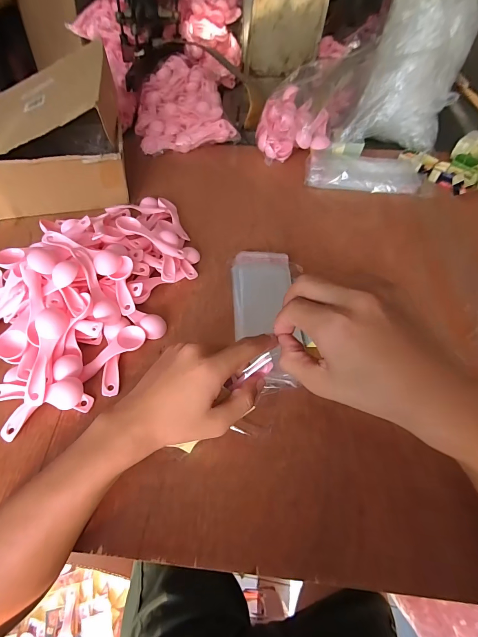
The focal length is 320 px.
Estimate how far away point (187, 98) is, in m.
0.742
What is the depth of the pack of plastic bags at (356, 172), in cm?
62.9
